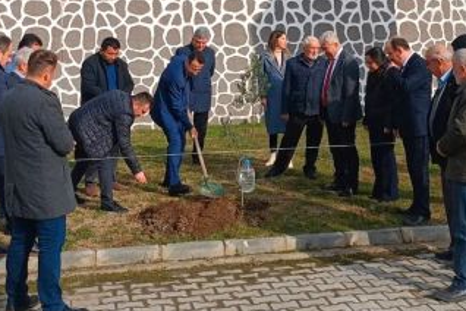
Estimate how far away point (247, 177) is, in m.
7.97
